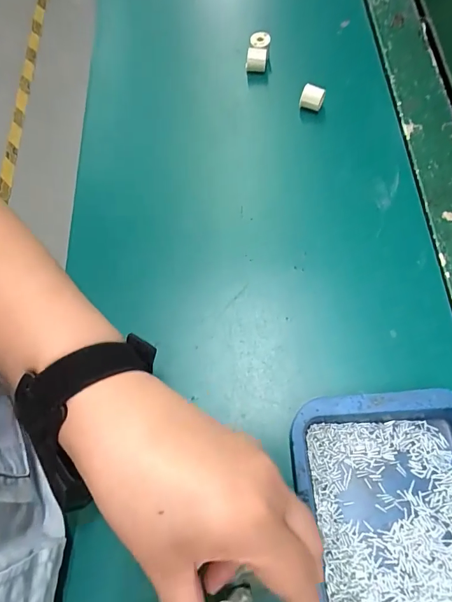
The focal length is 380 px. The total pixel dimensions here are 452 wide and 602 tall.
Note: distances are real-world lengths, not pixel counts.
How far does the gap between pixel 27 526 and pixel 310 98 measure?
0.39 m

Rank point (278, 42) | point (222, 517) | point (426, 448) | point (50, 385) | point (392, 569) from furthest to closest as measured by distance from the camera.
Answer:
point (278, 42) → point (426, 448) → point (392, 569) → point (50, 385) → point (222, 517)

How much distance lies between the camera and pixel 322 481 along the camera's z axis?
0.806 ft

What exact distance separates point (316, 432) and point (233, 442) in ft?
0.27

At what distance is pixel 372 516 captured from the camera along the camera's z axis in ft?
0.79

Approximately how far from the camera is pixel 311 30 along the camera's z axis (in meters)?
0.40

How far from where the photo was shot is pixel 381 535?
0.23 metres

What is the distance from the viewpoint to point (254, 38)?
0.38 metres

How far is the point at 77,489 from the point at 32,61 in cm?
161.8

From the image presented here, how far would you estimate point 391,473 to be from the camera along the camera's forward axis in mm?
247

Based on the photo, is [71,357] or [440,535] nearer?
[71,357]

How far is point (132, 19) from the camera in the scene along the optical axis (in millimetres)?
584

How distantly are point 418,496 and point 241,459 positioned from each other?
13.5 cm

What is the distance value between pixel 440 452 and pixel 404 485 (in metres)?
0.03

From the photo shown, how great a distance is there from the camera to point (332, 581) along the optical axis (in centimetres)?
22.6

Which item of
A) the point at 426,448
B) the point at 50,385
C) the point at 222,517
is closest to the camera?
the point at 222,517

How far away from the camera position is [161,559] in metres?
0.17

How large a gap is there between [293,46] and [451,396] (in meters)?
0.36

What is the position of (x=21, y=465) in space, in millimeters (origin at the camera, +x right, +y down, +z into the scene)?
(-130, 105, 243)

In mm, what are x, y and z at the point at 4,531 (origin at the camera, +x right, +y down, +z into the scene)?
(-114, 119, 197)

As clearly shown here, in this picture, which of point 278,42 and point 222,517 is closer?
point 222,517

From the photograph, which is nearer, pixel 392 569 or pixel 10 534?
pixel 10 534

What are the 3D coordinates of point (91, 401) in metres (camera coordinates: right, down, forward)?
(-0.066, 0.050, 0.188)
